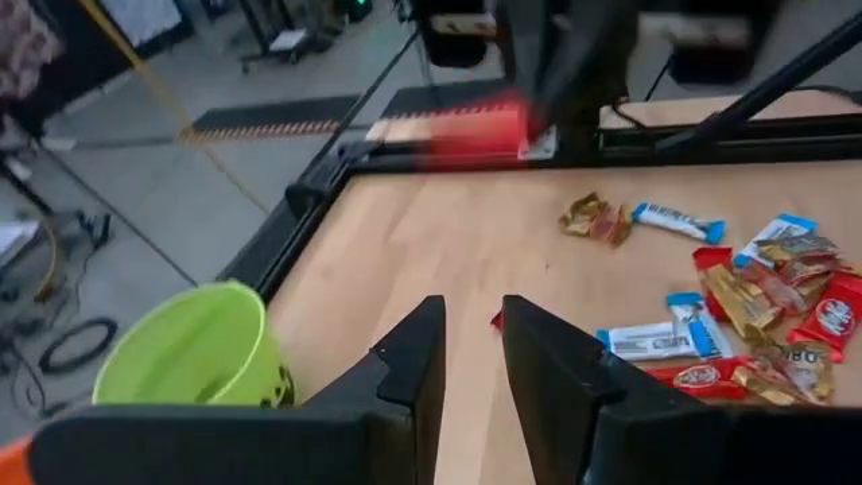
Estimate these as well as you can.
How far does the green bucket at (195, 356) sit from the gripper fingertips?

41.6 centimetres

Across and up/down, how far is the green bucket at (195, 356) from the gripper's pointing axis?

Left by 24.8 centimetres / down by 19.5 centimetres

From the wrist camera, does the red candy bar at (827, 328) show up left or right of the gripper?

Right

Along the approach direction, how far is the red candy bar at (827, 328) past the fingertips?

22.3 centimetres

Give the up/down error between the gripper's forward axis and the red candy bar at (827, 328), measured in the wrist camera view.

Down by 13.3 centimetres

